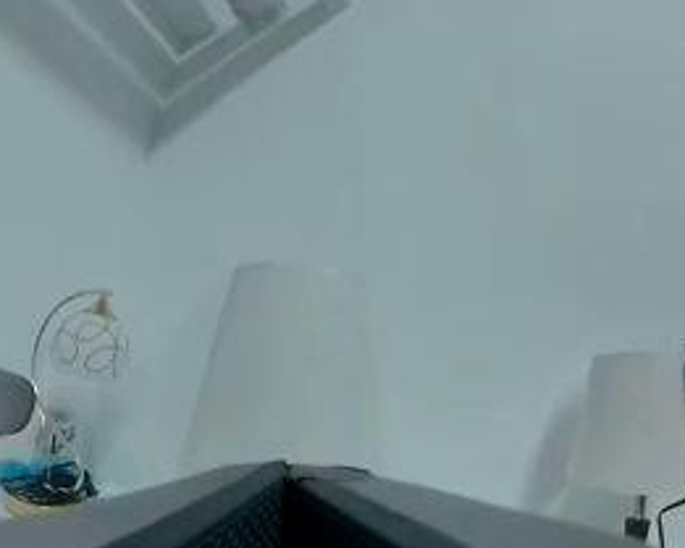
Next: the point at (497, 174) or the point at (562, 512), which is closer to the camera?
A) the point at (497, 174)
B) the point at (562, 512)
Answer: B
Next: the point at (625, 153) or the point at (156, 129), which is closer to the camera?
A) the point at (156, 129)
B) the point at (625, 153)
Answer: B
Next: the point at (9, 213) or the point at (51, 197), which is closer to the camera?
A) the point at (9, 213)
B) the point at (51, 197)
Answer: A
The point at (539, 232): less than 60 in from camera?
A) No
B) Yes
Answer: B
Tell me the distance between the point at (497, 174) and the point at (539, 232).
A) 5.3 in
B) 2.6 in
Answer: A
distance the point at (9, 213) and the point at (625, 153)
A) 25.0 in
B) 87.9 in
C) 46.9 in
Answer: C
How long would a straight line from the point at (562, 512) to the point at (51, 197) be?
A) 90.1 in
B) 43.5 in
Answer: B
